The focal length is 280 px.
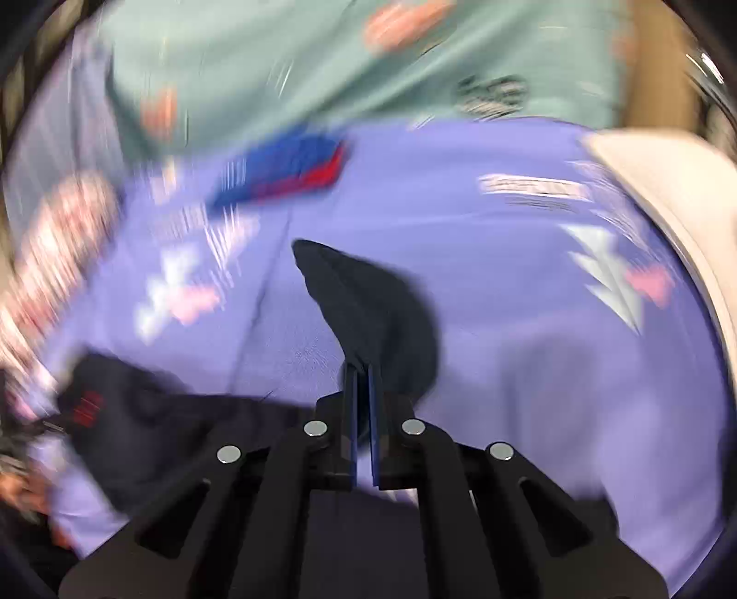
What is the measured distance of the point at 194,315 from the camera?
1.046 feet

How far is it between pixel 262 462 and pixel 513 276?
279mm

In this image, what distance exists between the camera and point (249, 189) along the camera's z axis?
0.384 metres

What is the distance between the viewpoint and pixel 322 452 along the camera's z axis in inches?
2.87

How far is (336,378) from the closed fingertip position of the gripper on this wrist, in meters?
0.110

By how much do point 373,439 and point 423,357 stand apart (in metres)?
0.158

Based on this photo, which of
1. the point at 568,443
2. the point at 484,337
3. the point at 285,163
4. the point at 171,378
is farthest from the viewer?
the point at 285,163

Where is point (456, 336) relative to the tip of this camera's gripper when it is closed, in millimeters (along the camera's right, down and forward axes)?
(78, -7, 107)

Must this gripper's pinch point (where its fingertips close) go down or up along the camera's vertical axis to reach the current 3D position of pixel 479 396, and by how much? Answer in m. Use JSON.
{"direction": "down", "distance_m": 0.036}

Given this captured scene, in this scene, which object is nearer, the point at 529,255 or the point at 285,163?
the point at 529,255

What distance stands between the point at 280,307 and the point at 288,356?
0.207 feet

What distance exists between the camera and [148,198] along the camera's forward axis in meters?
0.555

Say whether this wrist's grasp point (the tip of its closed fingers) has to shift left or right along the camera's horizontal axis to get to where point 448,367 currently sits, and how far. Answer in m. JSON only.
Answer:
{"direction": "right", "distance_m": 0.067}

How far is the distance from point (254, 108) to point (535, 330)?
0.636m

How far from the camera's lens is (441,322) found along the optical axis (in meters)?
0.248

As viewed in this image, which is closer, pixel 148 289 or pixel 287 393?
pixel 287 393

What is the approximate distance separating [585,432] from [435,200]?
1.039 ft

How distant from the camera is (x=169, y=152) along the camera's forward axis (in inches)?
21.72

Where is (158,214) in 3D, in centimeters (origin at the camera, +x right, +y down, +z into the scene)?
(-46.8, -19.7, 50.0)

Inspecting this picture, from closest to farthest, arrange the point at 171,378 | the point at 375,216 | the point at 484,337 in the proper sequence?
the point at 484,337 < the point at 171,378 < the point at 375,216

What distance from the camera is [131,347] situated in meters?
0.306

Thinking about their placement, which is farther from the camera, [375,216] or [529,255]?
[375,216]

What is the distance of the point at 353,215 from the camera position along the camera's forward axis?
1.180ft

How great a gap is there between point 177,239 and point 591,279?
0.620 meters

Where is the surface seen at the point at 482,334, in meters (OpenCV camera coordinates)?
(0.102, 0.028, 0.232)

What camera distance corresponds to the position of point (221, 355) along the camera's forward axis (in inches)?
10.62

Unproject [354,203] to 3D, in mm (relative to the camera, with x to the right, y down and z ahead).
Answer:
(-13, -134, 372)
